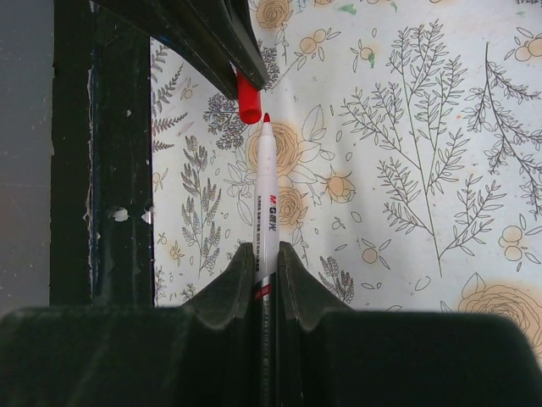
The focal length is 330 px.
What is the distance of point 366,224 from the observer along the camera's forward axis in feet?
0.688

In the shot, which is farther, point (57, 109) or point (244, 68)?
point (57, 109)

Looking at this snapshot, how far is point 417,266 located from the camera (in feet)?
0.645

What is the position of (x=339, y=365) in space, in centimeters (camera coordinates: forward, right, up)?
(3.0, 0.6, -1.4)

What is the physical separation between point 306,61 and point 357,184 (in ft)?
0.312

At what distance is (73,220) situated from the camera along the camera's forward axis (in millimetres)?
305

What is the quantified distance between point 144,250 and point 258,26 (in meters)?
0.199

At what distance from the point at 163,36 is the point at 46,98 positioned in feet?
0.914

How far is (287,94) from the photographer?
23.7cm

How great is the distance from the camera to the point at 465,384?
0.029 meters

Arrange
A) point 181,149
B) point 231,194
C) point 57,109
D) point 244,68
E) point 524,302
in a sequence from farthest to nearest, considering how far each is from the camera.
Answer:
point 57,109 → point 181,149 → point 231,194 → point 524,302 → point 244,68

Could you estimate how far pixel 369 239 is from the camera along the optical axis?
20.8cm

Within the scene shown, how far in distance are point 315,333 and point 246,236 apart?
0.202 metres

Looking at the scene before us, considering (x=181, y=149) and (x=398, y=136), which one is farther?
(x=181, y=149)

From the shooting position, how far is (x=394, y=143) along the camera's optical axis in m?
0.207

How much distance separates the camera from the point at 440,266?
0.192 metres

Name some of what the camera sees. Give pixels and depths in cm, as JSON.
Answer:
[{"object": "white marker", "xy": [268, 199], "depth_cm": 12.6}, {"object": "cap", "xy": [247, 100], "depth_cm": 15.8}]

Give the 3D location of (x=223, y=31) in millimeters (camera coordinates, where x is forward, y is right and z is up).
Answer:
(133, -19, 71)
